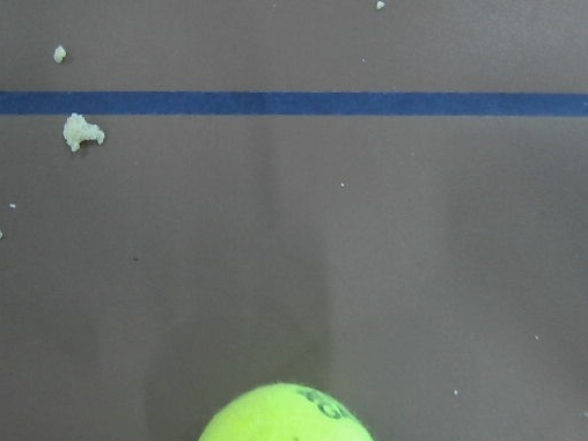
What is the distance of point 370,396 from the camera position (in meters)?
0.217

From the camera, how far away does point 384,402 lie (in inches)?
8.55

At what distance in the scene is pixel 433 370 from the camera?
0.716 ft

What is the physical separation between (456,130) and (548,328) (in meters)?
0.090

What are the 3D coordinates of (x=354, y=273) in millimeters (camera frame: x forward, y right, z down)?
(220, 25, 22)

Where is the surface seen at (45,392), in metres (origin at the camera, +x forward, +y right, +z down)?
(0.216, -0.100, 0.070)

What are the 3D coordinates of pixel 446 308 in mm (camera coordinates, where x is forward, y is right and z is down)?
(220, 62, 36)

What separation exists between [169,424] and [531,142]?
7.40 inches

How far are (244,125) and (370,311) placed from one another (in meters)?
0.093

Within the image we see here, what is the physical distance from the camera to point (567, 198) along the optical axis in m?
0.223

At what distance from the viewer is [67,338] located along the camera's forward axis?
0.713ft

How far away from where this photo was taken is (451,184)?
223mm

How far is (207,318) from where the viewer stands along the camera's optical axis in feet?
0.717

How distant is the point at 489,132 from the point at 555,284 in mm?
68

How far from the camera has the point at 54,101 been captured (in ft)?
0.735

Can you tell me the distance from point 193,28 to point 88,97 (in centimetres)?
5.3

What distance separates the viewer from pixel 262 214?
22.1 cm

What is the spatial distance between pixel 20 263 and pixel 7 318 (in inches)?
0.90
